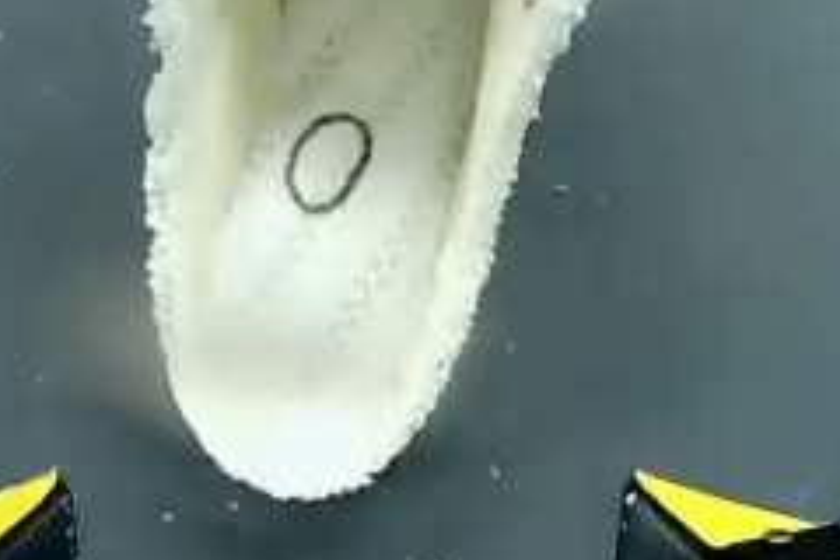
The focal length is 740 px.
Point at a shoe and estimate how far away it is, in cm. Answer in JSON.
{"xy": [351, 103], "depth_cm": 22.1}
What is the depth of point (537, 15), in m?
0.136
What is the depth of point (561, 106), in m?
0.238
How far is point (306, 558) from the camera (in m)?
0.201
